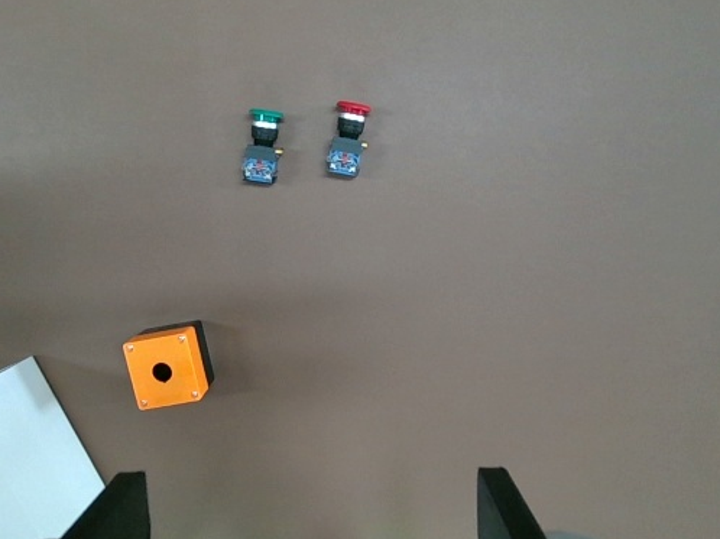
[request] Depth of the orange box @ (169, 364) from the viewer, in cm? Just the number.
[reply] 60.1
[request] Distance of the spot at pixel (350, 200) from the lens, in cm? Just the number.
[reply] 63.8
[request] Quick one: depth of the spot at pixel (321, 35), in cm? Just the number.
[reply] 61.1
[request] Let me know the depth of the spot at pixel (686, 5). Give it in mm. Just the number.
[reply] 606
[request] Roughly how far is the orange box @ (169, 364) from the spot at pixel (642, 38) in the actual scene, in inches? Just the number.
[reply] 24.6
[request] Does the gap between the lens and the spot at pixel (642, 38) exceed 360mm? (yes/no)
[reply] yes
